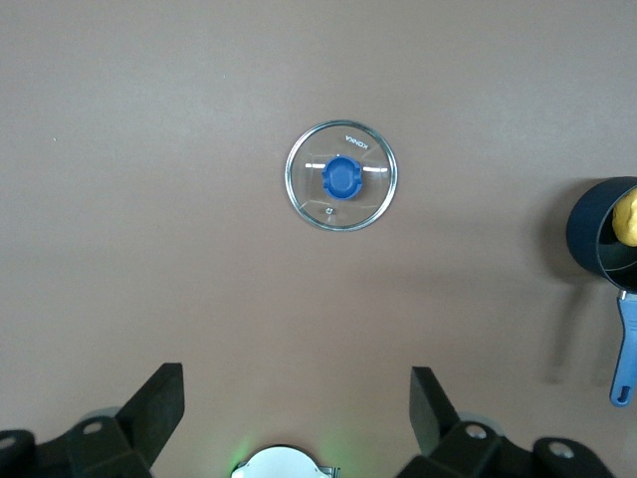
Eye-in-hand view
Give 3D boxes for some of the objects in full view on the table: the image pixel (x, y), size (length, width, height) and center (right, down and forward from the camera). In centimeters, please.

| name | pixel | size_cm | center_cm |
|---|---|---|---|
| glass pot lid | [341, 175] | [16.9, 16.6, 5.7] | [3.5, -9.2, 57.7] |

